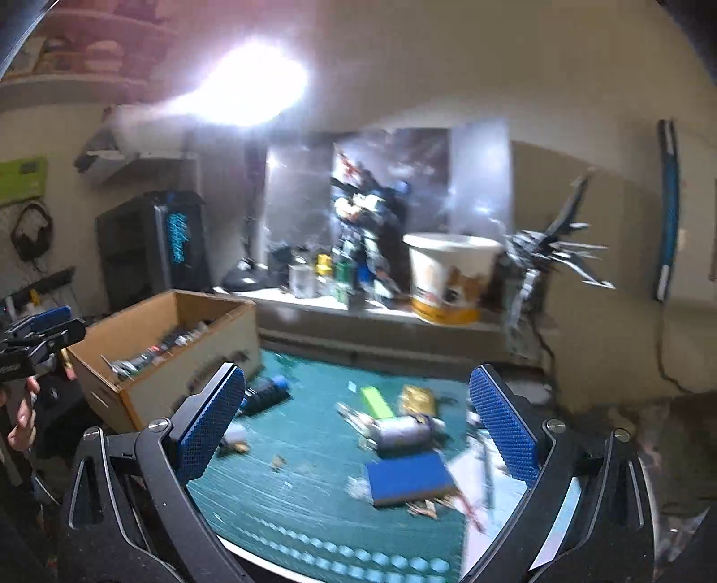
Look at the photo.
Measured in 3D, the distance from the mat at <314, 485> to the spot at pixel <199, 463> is 31.6 cm.
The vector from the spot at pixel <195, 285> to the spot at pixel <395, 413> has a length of 61.7 cm.
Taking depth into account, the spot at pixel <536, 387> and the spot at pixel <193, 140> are 110.0 cm apart.
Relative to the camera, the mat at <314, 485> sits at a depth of 30.3 cm.
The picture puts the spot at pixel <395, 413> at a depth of 45.3 cm.
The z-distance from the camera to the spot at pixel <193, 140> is 67.6 cm.
